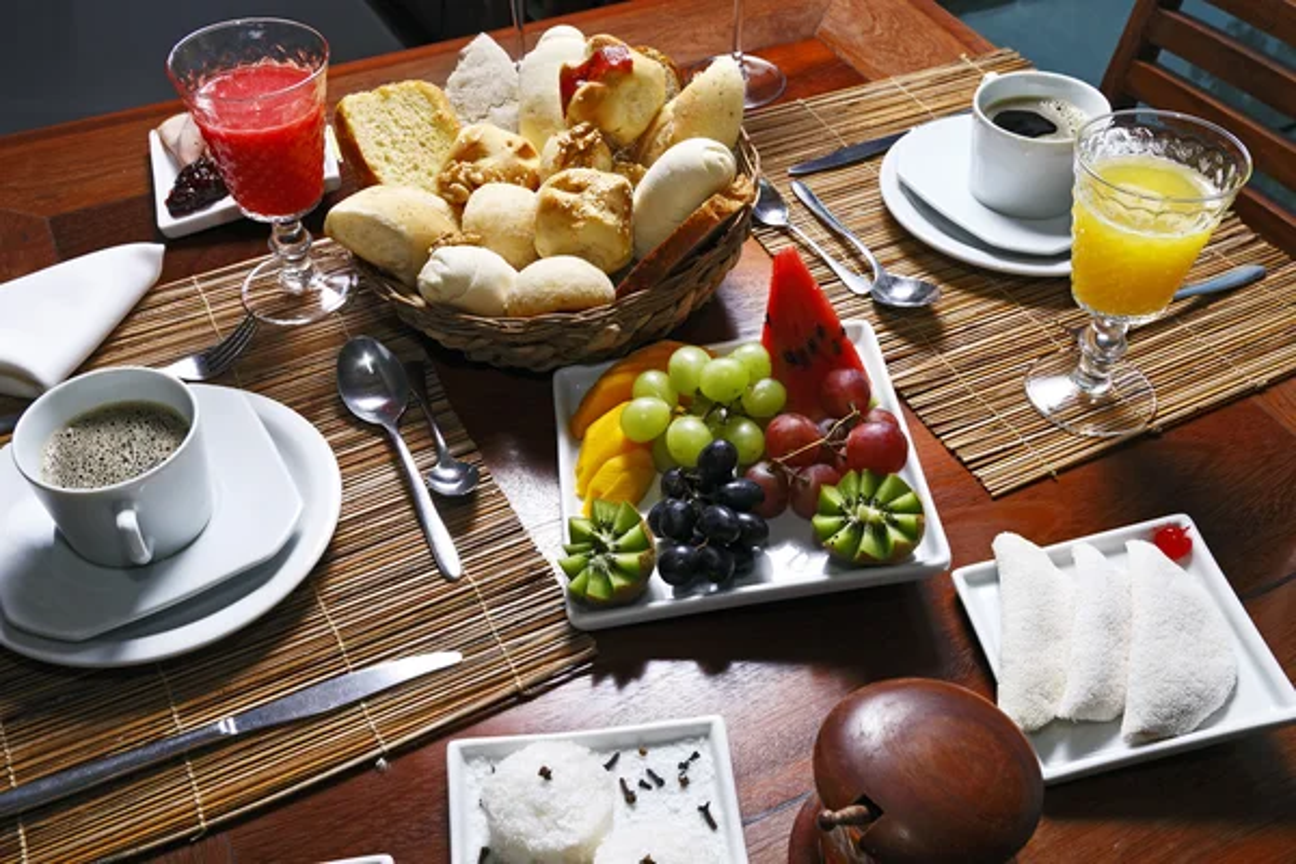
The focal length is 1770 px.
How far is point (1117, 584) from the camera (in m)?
0.878
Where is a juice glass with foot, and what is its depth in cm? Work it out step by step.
Pixel: (1130, 255)
Edges: (1074, 433), (1178, 117)
Size in pixels = √((1178 - 1074)² + (433 - 117)²) = 333 px
Real size ≈ 18.7 cm
Distance = focal length × real size / size in pixels = 1770 × 18.7 / 333 = 99.4 cm
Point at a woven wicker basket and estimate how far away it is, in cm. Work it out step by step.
Pixel: (590, 322)
Edges: (435, 340), (737, 262)
Size in pixels = √((737 - 435)² + (340 - 262)²) = 312 px
Real size ≈ 17.5 cm
Distance = focal length × real size / size in pixels = 1770 × 17.5 / 312 = 99.3 cm
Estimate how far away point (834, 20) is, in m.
1.338
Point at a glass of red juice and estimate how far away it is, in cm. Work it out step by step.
Pixel: (268, 150)
Edges: (236, 20), (309, 320)
Size in pixels = √((309 - 236)² + (320 - 20)²) = 309 px
Real size ≈ 18.6 cm
Distance = focal length × real size / size in pixels = 1770 × 18.6 / 309 = 106.5 cm
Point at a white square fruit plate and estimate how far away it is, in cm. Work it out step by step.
Pixel: (787, 532)
Edges: (562, 515), (942, 528)
Size in pixels = √((942 - 562)² + (528 - 515)²) = 380 px
Real size ≈ 19.5 cm
Distance = focal length × real size / size in pixels = 1770 × 19.5 / 380 = 90.8 cm
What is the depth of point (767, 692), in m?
0.871
